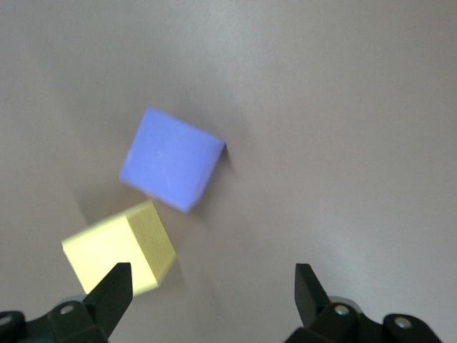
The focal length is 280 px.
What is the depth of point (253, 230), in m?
0.28
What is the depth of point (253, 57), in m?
0.26
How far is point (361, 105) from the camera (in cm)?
25.5
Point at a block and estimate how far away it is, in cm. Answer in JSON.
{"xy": [172, 158], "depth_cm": 21.2}
